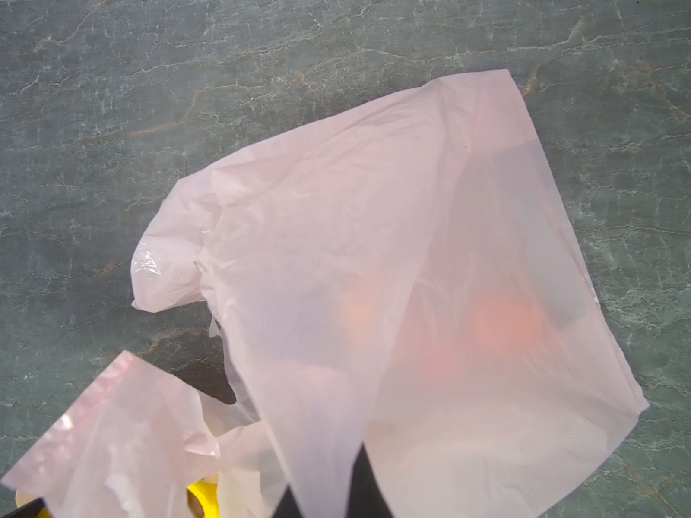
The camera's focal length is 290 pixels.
camera-to-pixel (27, 29) distance (centimetres) ... 40.6
range to pixel (138, 215) (centimetres) ... 35.2
camera depth of pixel (20, 451) (centimetres) ... 34.1
camera range to pixel (526, 26) (centimetres) ... 31.5
more remote of pixel (65, 200) and pixel (616, 414) ... pixel (65, 200)
pixel (410, 77) range from camera (centimetres) ... 32.4
